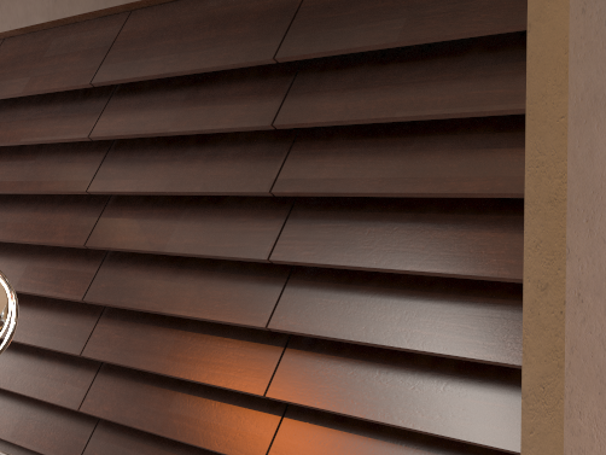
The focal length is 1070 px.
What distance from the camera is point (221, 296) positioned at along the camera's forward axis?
3230 mm

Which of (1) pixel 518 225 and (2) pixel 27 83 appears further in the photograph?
(2) pixel 27 83

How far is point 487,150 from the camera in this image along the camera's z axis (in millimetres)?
2528

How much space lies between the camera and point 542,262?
2142 mm

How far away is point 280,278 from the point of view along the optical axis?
3.09m

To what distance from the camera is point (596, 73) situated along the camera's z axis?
2165 mm

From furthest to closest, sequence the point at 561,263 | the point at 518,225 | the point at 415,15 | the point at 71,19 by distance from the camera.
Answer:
1. the point at 71,19
2. the point at 415,15
3. the point at 518,225
4. the point at 561,263

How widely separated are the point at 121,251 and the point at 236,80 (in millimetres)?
831

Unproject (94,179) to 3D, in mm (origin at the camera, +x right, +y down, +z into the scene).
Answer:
(-730, -170, 3744)

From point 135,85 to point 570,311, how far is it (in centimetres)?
205

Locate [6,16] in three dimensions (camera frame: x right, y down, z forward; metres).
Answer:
(-1.23, -0.87, 4.37)

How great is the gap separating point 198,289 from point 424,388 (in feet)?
3.06

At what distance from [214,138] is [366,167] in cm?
74

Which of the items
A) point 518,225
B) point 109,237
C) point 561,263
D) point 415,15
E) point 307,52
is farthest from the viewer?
point 109,237

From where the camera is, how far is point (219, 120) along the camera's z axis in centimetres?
321

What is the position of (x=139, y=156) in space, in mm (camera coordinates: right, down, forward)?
(-555, -242, 3622)

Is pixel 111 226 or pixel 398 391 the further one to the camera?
pixel 111 226

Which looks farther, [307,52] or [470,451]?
[307,52]

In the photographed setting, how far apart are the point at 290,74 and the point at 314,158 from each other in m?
0.29

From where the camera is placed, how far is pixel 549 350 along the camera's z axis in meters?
2.13

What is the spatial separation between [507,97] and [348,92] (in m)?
0.55

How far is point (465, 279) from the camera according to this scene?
2625 mm

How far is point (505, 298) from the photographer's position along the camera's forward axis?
2.51 meters
